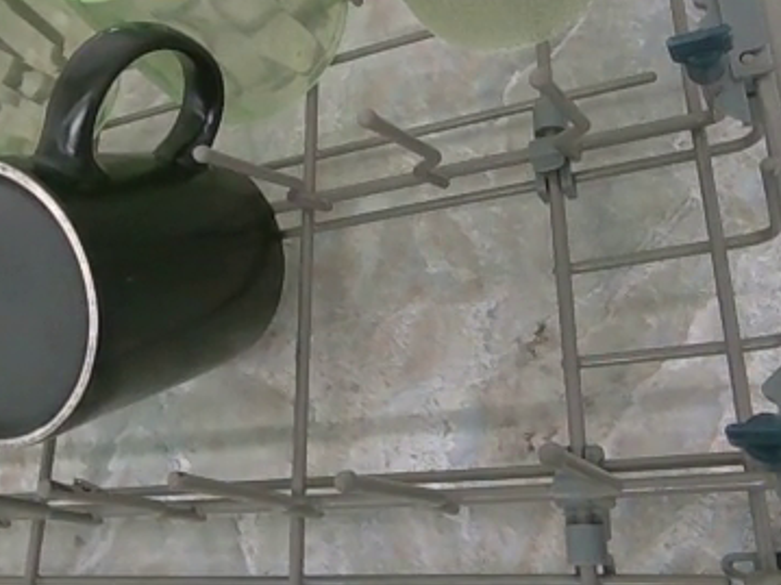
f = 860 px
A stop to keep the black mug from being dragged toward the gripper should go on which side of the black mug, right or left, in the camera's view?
right

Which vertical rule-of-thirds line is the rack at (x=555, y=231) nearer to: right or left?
right

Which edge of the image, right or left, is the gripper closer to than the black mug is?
right

